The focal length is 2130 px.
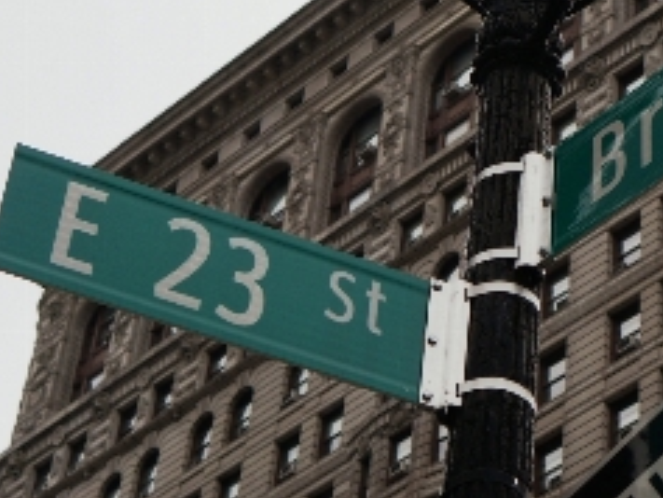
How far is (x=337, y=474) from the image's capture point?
63197 mm

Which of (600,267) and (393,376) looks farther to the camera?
(600,267)

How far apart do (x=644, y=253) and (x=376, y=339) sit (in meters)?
49.4

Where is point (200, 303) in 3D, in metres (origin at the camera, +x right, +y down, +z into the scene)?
(-0.52, 0.21, 8.50)

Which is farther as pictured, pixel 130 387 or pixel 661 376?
pixel 130 387

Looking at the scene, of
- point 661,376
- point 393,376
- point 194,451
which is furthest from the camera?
point 194,451

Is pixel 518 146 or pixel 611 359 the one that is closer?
pixel 518 146

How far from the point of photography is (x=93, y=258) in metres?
8.69

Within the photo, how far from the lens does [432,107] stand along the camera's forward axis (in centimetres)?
7396

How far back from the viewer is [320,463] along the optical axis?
6439 centimetres

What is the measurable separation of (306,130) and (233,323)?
233ft

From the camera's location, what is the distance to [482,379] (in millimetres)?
8089

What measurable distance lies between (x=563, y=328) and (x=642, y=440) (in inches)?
2010

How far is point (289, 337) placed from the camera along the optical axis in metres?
8.38

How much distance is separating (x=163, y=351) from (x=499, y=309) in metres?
68.7

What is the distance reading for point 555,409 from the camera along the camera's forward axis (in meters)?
56.0

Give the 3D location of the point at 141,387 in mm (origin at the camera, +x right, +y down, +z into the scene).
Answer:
(-6700, 4888, 76599)

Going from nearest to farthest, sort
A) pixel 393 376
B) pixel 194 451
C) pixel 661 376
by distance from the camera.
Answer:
pixel 393 376, pixel 661 376, pixel 194 451

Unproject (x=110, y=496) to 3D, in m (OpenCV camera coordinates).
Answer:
(-7.53, 8.46, 74.35)

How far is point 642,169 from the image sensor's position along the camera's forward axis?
8.57 metres

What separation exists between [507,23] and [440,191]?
197 ft

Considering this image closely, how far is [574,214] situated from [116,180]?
1885mm

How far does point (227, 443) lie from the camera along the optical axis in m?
69.8
